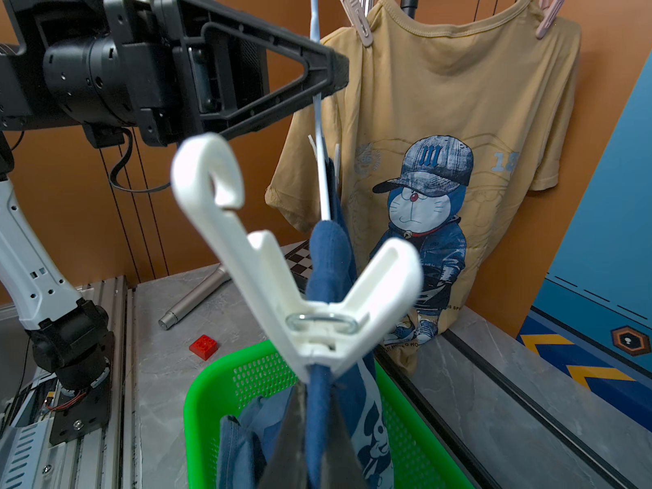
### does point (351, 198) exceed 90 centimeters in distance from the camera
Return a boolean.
False

